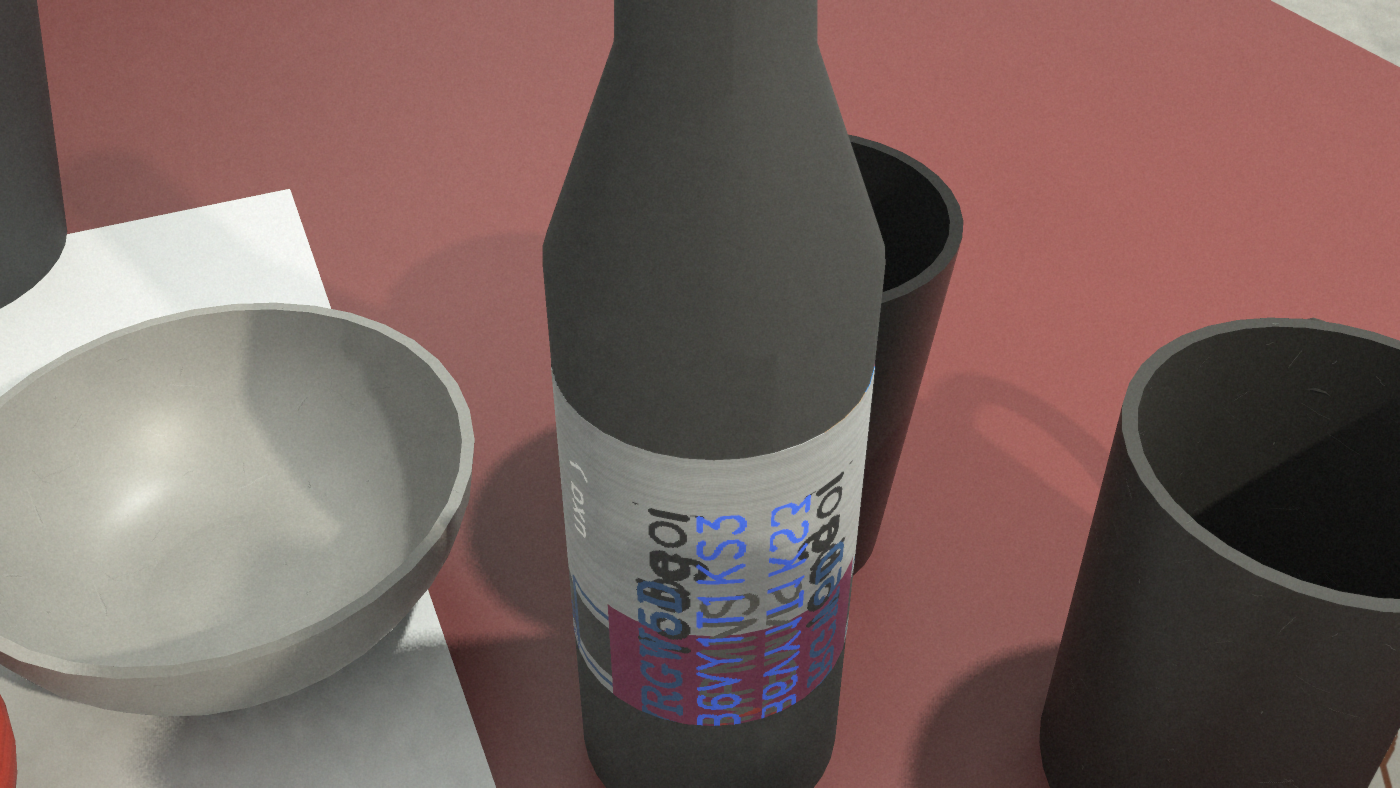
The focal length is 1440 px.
Using depth, how far is the surface at (778, 504) from the mug seen at (1218, 623), in inches? -> 3.2 inches.
What's the 3D distance the surface at (1325, 324) to the bowl seen at (223, 505), in inches? -> 10.9 inches.
Does the bowl seen at (223, 505) sit beyond the 8 inches mark from the camera? Yes or no? -> Yes.
If I'm looking through this camera, how far away is the mug seen at (1218, 623), in inches? -> 10.1 inches.
Need the closer of the surface at (778, 504) and the surface at (222, 581) to the camera. -> The surface at (778, 504).
Does the gap between the lens and the surface at (1325, 324) exceed 24 inches? Yes or no? -> No.
